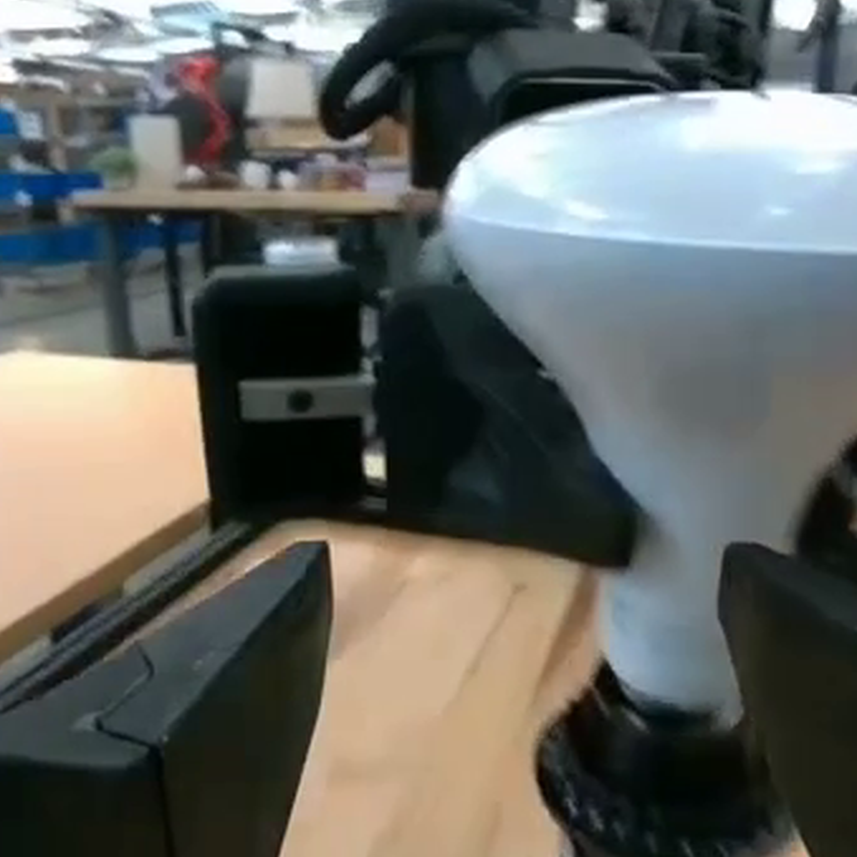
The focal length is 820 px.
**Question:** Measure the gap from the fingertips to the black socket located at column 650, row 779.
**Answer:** roughly 7.8 centimeters

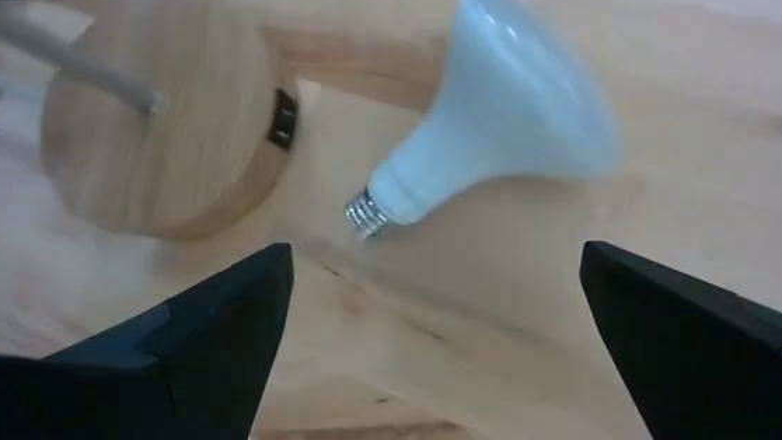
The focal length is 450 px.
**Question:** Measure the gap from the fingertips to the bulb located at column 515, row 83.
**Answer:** roughly 7.6 centimeters

